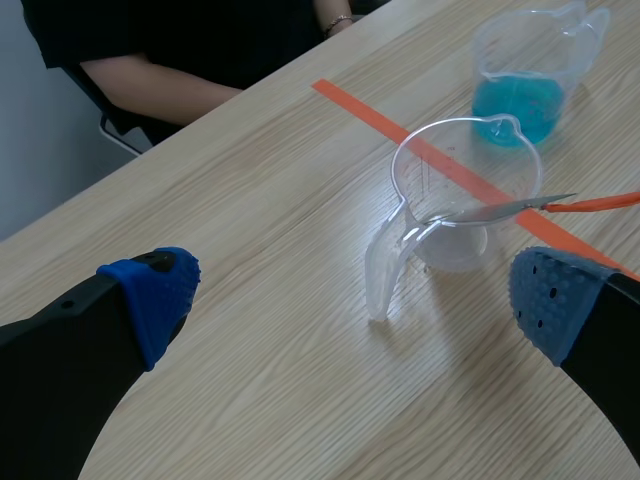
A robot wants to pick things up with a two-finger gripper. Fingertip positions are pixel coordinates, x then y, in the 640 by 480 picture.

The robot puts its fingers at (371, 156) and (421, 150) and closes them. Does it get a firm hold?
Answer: No

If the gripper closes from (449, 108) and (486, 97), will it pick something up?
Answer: No

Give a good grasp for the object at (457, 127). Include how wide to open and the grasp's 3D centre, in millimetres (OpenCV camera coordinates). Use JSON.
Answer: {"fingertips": [[372, 196], [426, 192]], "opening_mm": 39, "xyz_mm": [56, -39, 290]}

